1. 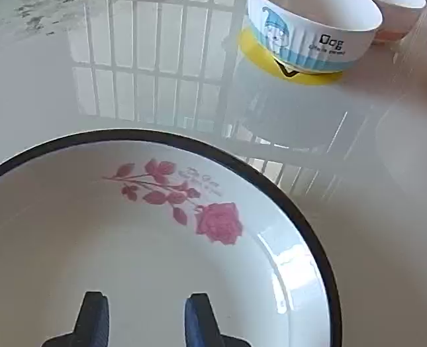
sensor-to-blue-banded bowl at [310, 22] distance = 267 millimetres
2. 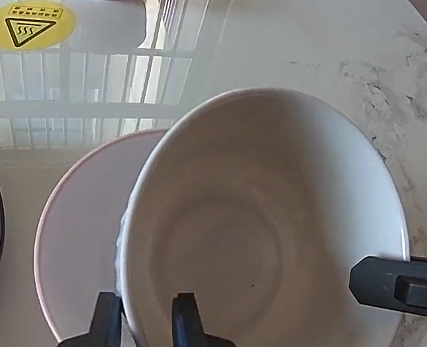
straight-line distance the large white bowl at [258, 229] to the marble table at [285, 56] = 319 millimetres
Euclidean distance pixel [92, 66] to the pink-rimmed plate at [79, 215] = 214 millimetres
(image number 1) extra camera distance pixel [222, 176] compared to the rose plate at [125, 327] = 30 millimetres
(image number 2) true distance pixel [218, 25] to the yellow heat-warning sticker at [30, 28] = 210 millimetres
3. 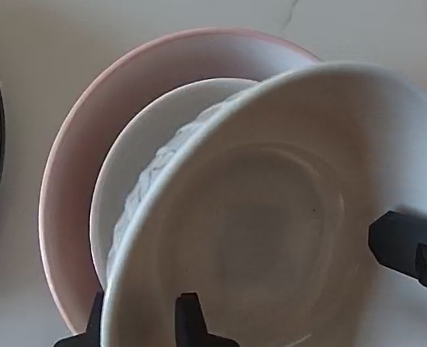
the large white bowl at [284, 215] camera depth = 146 millimetres
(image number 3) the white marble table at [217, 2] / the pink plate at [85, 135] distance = 156 millimetres
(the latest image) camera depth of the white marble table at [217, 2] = 247 millimetres
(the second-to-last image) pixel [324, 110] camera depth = 154 millimetres
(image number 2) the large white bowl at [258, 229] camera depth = 175 millimetres
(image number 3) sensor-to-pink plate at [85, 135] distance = 135 millimetres
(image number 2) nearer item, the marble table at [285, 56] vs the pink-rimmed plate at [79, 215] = the pink-rimmed plate
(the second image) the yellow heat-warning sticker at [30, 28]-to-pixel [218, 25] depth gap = 83 millimetres
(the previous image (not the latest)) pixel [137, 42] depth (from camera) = 390 millimetres
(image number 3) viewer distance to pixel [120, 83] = 140 millimetres
